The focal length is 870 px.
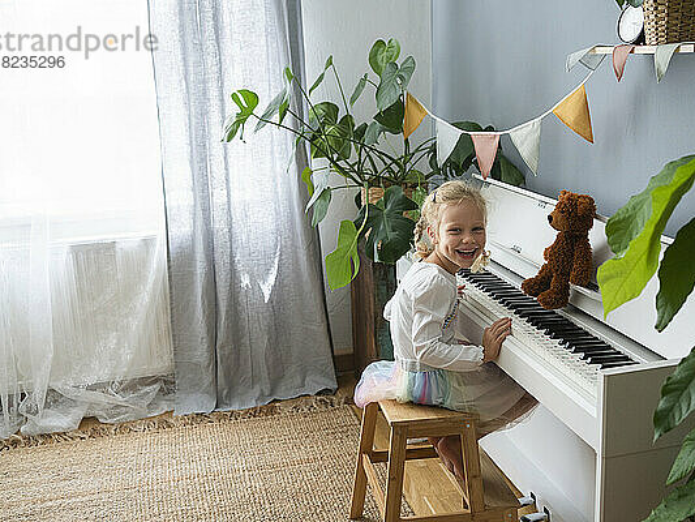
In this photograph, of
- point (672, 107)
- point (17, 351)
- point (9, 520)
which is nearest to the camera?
point (672, 107)

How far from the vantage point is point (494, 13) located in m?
2.98

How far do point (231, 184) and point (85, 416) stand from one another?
1.06 meters

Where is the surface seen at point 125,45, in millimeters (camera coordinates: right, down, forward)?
(-817, -795, 3213)

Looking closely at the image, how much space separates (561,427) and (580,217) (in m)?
0.64

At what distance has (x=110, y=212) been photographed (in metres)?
3.34

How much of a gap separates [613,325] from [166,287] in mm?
1928

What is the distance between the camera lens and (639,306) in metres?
1.96

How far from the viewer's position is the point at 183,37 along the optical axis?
3169mm

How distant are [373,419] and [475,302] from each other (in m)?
0.43

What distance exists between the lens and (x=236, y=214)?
3362 millimetres

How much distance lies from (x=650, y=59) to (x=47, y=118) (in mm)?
2116

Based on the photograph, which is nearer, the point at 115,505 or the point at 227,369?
the point at 115,505

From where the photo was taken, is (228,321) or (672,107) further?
(228,321)

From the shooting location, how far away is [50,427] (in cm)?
327

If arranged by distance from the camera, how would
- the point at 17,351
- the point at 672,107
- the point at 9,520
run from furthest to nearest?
the point at 17,351 > the point at 9,520 > the point at 672,107

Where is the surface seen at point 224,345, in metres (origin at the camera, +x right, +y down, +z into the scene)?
(-0.48, 0.33, 3.43)

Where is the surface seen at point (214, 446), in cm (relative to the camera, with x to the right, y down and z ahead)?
(-47, 66, 308)

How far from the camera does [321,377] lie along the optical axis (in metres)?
3.54

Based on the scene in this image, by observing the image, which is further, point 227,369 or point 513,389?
point 227,369

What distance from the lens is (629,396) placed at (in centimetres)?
168

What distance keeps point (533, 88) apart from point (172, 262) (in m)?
1.51

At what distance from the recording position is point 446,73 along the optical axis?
3438 millimetres
